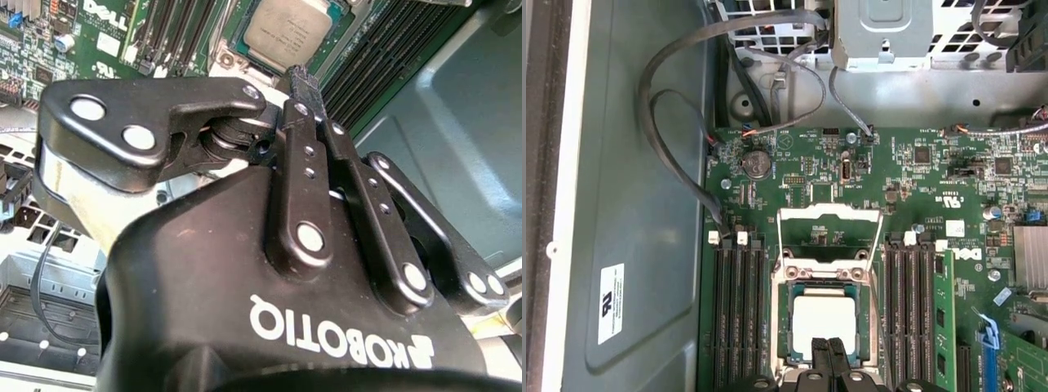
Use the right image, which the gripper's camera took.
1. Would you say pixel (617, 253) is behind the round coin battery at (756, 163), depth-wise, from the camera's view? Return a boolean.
False
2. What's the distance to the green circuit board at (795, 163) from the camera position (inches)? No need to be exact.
10 inches.
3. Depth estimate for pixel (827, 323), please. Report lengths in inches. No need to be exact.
9 inches.
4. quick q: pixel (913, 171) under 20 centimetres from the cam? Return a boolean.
False
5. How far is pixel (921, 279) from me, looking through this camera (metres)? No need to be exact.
0.23 metres.
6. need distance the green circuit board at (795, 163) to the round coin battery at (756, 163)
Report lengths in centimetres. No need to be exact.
3 centimetres.
